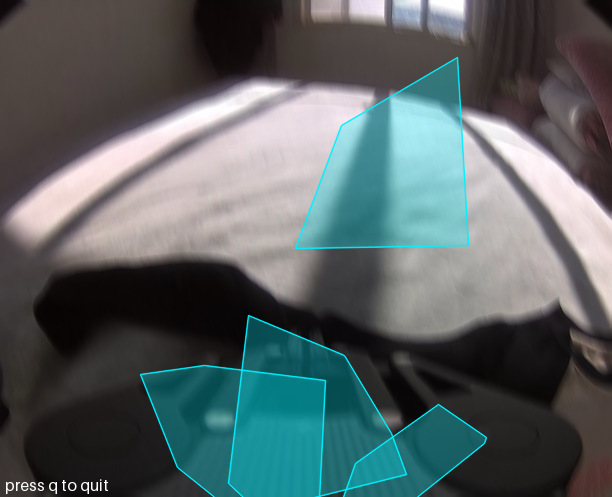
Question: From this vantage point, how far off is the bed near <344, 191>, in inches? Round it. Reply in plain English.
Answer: Looking through the camera, the bed near <344, 191> is about 13 inches away.

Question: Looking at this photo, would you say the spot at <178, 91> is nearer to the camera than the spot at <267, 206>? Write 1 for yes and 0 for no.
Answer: 0

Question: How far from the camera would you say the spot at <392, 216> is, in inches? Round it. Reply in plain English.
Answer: In camera coordinates, the spot at <392, 216> has a depth of 11 inches.

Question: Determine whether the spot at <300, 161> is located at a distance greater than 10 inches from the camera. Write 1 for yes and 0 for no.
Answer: 1

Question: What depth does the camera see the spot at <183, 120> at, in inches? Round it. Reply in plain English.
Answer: The camera is separated from the spot at <183, 120> by 26 inches.

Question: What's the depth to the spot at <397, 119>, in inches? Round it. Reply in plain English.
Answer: The spot at <397, 119> is at a depth of 25 inches.

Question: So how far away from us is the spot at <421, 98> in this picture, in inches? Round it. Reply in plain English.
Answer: The distance from the camera to the spot at <421, 98> is 69 inches.

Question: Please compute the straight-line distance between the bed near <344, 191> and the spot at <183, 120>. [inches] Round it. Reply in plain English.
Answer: The segment joining the bed near <344, 191> and the spot at <183, 120> has a length of 23 inches.

